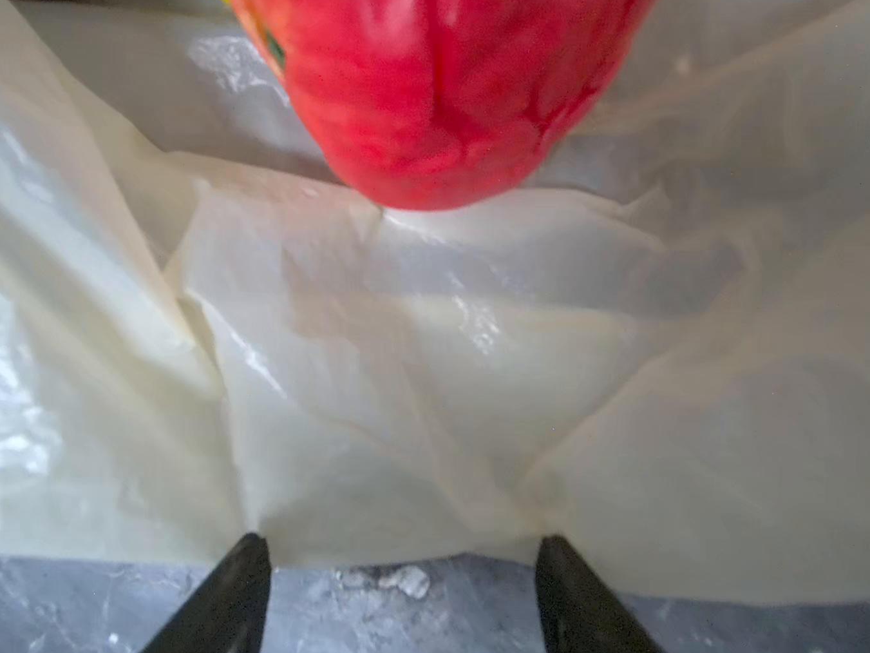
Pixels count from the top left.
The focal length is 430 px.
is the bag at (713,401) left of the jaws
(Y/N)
N.
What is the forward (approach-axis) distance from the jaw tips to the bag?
2.7 centimeters.
